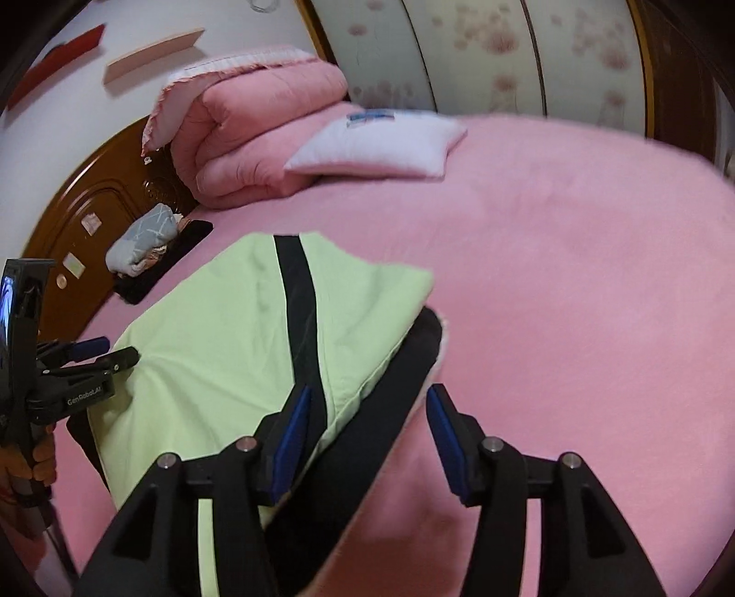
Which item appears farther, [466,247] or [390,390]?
[466,247]

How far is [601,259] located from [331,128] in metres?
0.659

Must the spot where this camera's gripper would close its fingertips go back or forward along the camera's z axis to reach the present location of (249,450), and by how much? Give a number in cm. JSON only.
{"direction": "back", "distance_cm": 5.8}

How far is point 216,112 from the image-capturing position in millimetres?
493

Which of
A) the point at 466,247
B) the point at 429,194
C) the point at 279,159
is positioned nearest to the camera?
the point at 466,247

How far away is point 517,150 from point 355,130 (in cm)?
39.8

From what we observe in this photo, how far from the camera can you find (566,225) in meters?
0.319

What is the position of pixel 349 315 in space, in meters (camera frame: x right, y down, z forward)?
(-0.013, -0.001, 0.177)

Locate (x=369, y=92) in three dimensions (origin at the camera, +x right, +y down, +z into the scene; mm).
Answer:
(0, -1491, 1444)

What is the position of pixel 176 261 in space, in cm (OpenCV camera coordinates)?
(-51.6, -14.6, 61.8)

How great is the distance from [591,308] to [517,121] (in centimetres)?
87.4

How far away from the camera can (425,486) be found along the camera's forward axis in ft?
0.592

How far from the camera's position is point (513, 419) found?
192 mm

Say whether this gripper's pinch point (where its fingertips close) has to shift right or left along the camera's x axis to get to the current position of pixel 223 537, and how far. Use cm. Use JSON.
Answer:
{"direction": "left", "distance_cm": 3.3}

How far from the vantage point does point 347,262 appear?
21.9cm

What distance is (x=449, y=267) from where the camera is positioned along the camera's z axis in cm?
32.7

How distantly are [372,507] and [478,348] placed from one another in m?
0.165

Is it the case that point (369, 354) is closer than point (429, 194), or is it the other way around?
point (369, 354)

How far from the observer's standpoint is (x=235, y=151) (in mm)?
623

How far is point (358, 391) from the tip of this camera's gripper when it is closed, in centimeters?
1.2

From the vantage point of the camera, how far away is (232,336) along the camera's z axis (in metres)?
0.196

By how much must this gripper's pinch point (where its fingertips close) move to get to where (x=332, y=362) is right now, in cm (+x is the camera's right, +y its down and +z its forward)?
(-2.1, -1.1, 2.3)

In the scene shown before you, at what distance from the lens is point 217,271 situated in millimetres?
251

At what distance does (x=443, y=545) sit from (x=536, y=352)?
0.179 metres

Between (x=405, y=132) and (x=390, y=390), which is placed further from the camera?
(x=405, y=132)

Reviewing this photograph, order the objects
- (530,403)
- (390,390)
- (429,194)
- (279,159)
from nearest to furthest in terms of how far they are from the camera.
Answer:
1. (390,390)
2. (530,403)
3. (429,194)
4. (279,159)

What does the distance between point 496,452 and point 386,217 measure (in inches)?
17.16
